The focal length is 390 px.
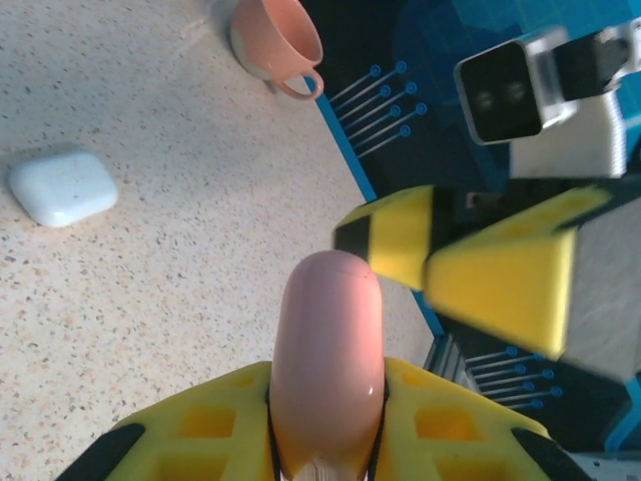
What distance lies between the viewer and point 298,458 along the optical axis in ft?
0.212

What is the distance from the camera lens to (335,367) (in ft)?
0.209

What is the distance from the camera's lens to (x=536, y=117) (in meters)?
0.165

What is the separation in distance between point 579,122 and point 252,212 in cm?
30.4

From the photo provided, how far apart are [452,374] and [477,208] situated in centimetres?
52.8

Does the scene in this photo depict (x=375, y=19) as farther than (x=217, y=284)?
Yes

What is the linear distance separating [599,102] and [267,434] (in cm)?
18.3

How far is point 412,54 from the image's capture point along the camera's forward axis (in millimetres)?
609

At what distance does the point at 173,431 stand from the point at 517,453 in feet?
0.170

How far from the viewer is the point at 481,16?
55.4 centimetres

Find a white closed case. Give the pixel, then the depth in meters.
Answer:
(63, 186), 0.242 meters

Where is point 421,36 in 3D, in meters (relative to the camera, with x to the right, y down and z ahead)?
(0.155, -0.313, 0.596)

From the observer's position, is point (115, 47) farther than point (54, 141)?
Yes

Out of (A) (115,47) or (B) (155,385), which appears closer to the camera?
(B) (155,385)

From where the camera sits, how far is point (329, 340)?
0.218ft

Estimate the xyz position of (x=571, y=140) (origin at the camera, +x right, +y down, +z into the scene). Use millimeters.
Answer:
(112, -44, 173)

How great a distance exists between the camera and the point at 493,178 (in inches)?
24.10

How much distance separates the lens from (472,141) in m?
0.610
